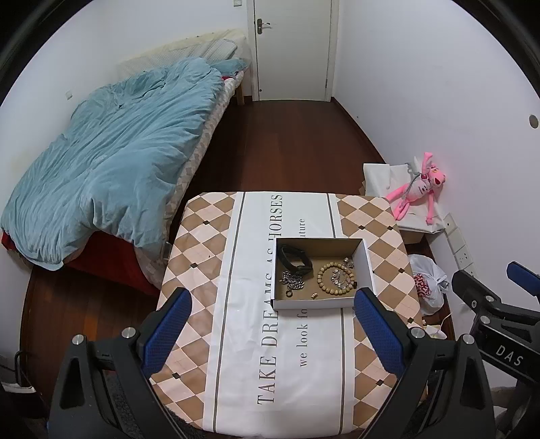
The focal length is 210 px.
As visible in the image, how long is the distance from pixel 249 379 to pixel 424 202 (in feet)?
3.341

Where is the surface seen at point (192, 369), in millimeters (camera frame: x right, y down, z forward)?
(-146, 260, 299)

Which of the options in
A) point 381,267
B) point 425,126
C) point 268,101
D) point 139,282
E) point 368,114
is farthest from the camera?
point 268,101

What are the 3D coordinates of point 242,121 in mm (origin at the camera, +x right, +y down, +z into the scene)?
(-270, -1015, 1755)

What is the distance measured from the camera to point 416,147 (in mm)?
858

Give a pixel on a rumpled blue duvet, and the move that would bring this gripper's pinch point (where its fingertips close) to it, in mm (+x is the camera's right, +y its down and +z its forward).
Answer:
[111,162], offset (-424, -212, 276)

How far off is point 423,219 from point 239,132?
1515 millimetres

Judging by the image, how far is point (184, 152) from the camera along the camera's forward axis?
1.963 feet

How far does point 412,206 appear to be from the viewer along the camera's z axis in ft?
2.767

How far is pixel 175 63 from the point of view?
1.270 m

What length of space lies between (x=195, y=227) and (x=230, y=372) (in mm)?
340

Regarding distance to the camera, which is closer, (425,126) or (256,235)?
(256,235)

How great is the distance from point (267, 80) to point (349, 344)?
2.452m

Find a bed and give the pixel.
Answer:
(203, 135)

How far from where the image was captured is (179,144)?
57.1 centimetres

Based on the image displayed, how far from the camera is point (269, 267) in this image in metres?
0.426

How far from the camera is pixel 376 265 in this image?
41.8 centimetres

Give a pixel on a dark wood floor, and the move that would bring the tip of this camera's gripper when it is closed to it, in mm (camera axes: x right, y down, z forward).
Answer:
(297, 145), offset (199, -674, 1354)

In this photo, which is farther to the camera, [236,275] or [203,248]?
[203,248]

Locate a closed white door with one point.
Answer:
(292, 51)

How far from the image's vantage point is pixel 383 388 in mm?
262
